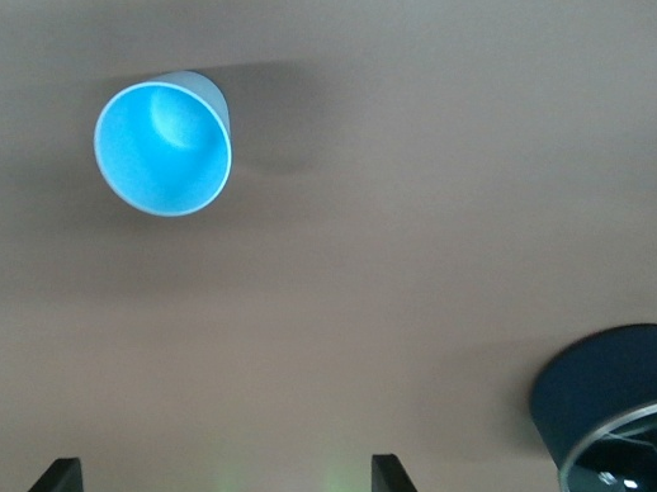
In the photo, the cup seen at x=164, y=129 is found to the left of the gripper.
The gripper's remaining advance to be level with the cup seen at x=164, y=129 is 19.9 cm.
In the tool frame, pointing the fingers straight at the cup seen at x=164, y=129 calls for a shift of 5.6 cm to the left and 14.6 cm up.
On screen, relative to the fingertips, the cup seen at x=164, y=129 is higher.
